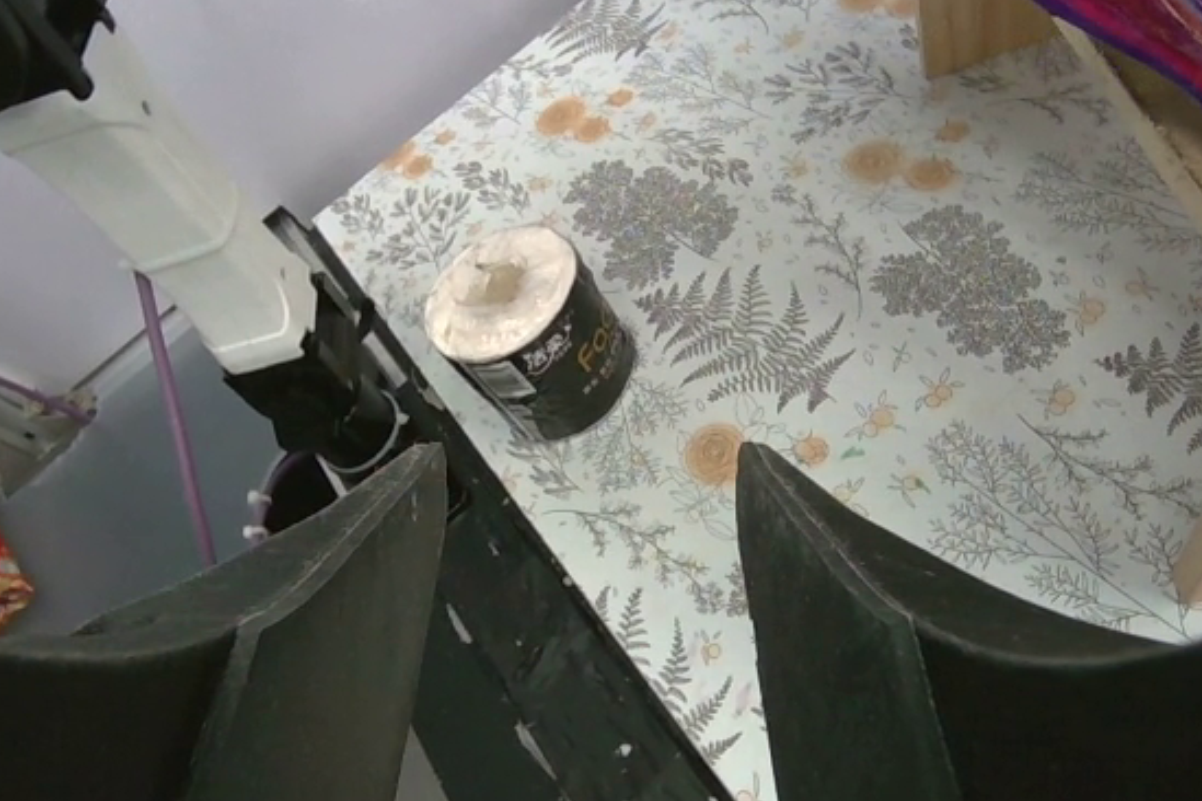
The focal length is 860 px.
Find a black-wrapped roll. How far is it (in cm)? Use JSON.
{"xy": [519, 318], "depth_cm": 49.1}
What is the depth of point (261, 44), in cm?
72.4
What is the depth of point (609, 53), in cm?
76.9
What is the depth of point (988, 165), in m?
0.56
